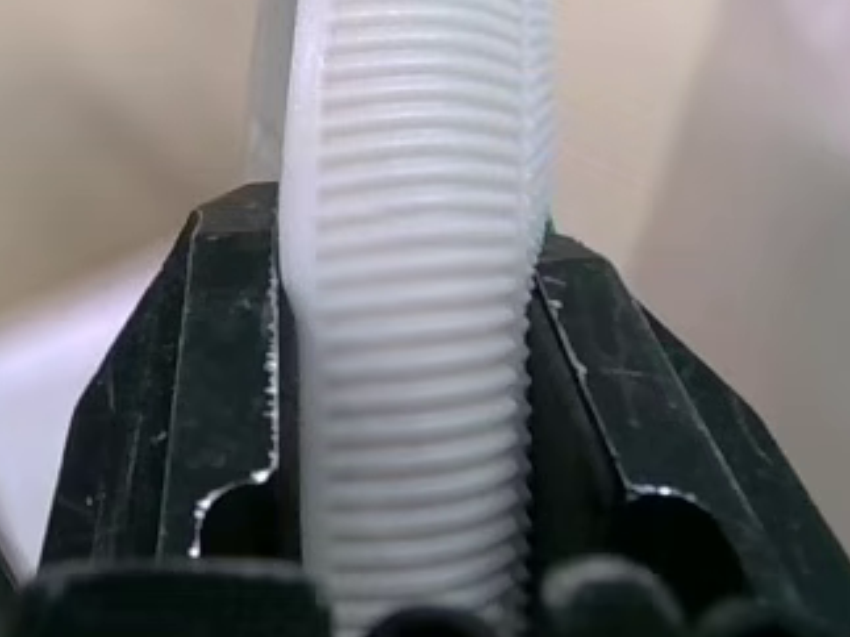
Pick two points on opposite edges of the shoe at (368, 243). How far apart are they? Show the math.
Actual size ~ 1.8 cm
Edge pixels: (277, 239), (537, 251)
Size in pixels = sqrt((537 - 277)**2 + (251 - 239)**2) = 260 px
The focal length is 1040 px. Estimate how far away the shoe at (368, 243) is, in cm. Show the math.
Depth = focal length * actual size / size in pixels = 1040 * 1.8 / 260 = 7.2 cm
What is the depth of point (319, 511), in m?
0.07
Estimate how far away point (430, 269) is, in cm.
7.0
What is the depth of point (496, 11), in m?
0.08
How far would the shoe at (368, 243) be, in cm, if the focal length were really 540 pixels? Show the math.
Depth = focal length * actual size / size in pixels = 540 * 1.8 / 260 = 3.7 cm
